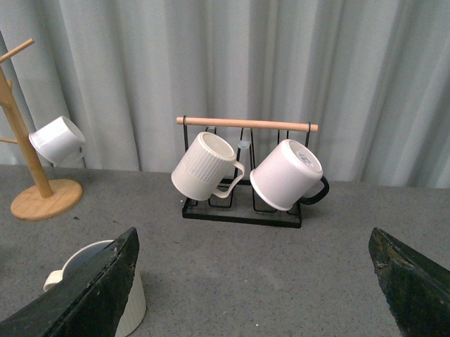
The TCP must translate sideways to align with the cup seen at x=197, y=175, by 54 mm left.
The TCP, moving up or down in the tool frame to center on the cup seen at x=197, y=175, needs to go 168 mm down.
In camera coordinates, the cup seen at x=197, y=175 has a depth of 463 mm.
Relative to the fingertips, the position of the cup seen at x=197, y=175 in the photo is higher.
